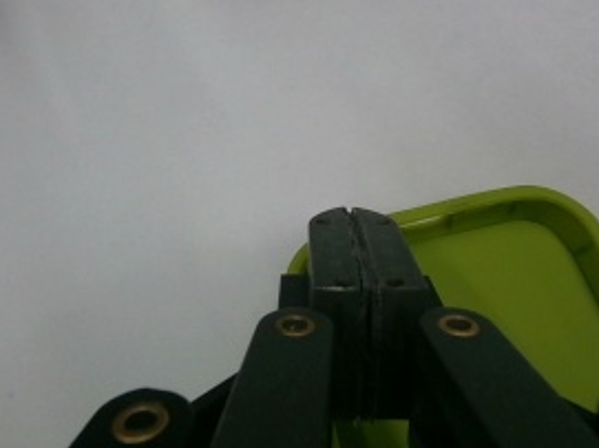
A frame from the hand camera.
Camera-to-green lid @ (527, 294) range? 11.4 cm
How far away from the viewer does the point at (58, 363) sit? 11.2 cm
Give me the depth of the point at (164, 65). 15.3 cm
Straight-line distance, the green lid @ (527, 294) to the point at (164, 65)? 12.5 cm
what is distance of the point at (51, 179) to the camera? 13.4 cm
